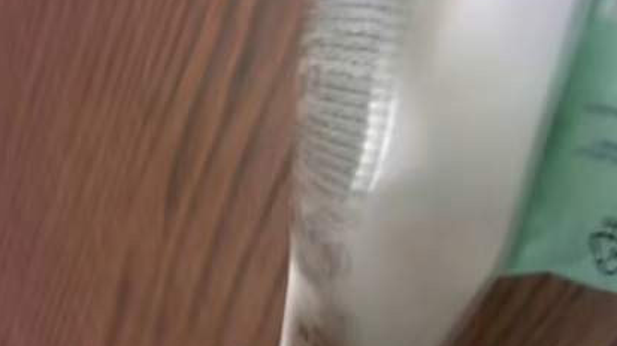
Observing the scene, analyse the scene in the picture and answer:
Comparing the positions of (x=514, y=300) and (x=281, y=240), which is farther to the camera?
(x=281, y=240)

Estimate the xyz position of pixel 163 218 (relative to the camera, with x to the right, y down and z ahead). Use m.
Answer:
(-0.044, 0.014, 0.153)

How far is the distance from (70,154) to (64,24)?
0.131 ft

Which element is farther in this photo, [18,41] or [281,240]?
[18,41]

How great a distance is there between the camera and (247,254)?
0.470 ft

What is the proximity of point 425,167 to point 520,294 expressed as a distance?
0.040 metres

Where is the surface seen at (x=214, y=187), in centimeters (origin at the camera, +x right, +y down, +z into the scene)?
(-2.7, 0.4, 14.4)

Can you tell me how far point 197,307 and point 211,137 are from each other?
54mm

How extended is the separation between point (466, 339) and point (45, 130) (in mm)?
146

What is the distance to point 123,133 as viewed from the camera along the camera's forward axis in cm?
15.4

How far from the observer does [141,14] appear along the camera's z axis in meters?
0.145

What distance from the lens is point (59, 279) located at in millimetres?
176

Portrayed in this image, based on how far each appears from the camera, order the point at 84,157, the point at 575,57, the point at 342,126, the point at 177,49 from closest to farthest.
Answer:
the point at 575,57 → the point at 342,126 → the point at 177,49 → the point at 84,157

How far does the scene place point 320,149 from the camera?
4.95 inches

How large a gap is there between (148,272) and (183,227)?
0.87 inches

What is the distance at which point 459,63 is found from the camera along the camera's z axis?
0.109m

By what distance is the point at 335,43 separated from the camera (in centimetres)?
12.1

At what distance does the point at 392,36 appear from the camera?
4.51 inches

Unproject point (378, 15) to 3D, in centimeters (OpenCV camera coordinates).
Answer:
(1.7, -3.7, 11.5)

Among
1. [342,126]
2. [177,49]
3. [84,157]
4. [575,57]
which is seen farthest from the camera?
[84,157]

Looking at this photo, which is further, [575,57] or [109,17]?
[109,17]

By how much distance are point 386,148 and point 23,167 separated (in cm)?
12.9

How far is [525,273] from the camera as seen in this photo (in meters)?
0.112
